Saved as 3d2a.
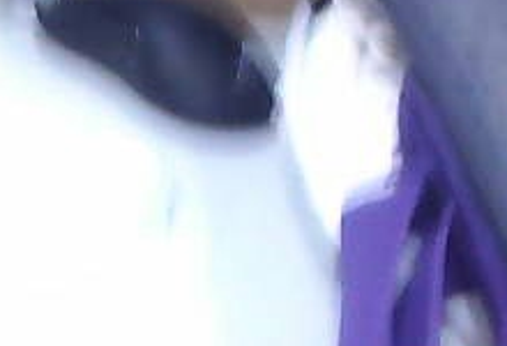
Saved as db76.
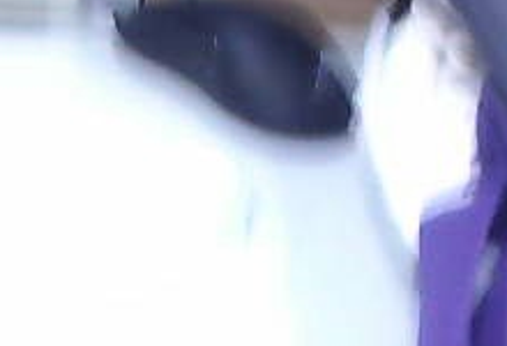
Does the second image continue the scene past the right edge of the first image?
no
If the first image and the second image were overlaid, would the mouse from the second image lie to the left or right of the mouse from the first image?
right
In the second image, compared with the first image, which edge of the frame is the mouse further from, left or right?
left
